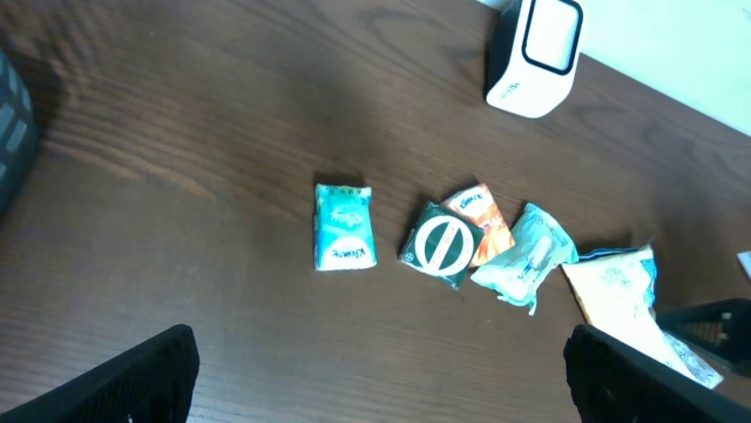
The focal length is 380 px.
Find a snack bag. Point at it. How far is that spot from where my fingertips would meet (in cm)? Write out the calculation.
Where the fingertips would meet: pixel (375, 347), depth ≈ 9.5 cm
Snack bag: pixel (473, 203), depth ≈ 38.9 cm
Ahead = object depth − fingertip depth = 38.9 − 9.5 = 29.4 cm
Right of the fingertips ≈ 9.7 cm
Down from the fingertips ≈ -4.2 cm
Straight-line distance = √(ahead² + right² + down²) = √(29.4² + 9.7² + (-4.2)²) = 31.2 cm
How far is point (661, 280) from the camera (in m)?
0.50
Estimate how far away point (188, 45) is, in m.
0.35
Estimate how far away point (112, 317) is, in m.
0.29
